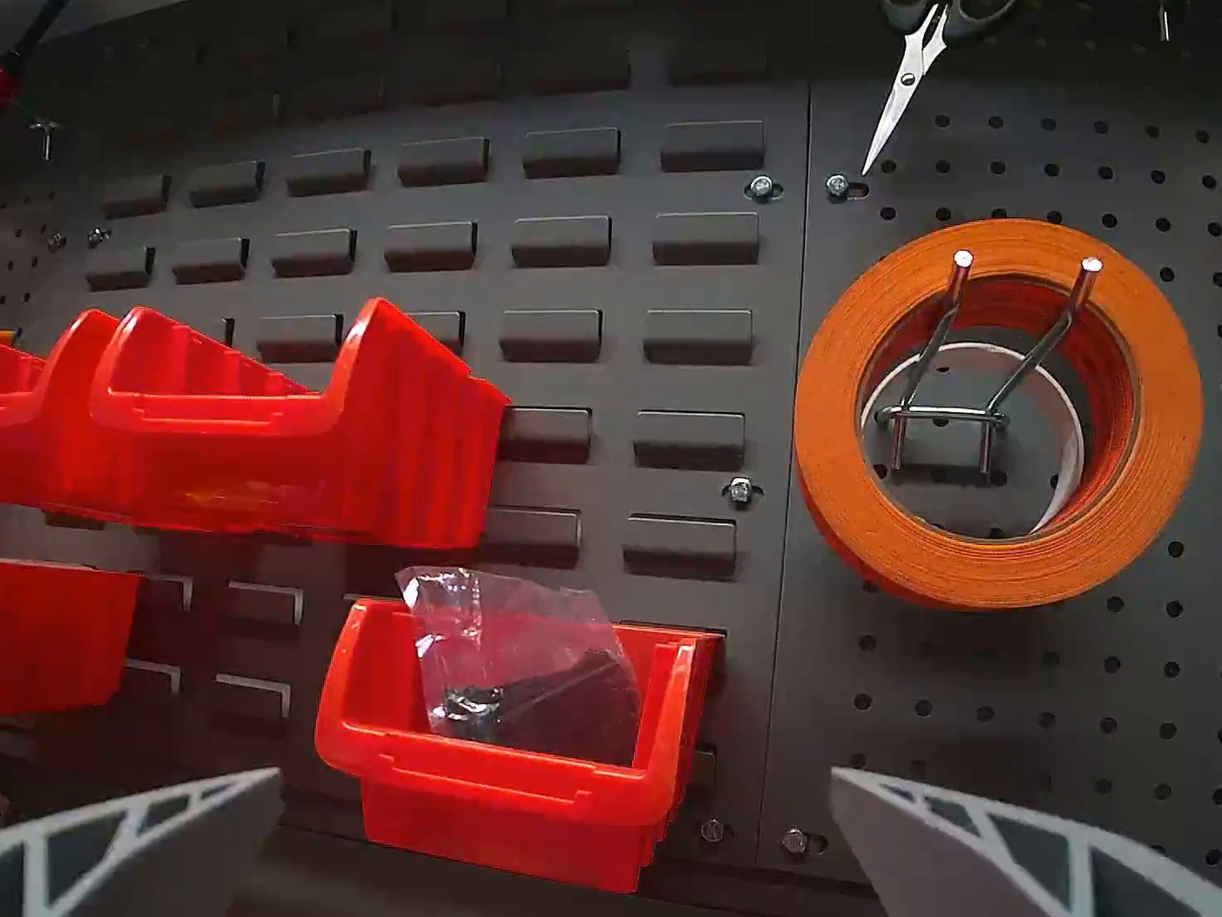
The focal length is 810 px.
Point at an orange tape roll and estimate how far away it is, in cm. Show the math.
Location: (1130, 355)
Edges: (795, 414), (1202, 414)
Span in the image = 1202 − 795 = 407 px
Physical span ≈ 11.6 cm
Depth = focal length × physical span / span in the image = 810 × 11.6 / 407 = 23.1 cm
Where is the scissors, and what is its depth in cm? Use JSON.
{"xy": [938, 22], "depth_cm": 31.6}
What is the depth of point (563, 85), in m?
0.42
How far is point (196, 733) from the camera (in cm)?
42.9
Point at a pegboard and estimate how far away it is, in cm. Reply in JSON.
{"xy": [634, 68], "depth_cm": 40.9}
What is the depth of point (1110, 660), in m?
0.32
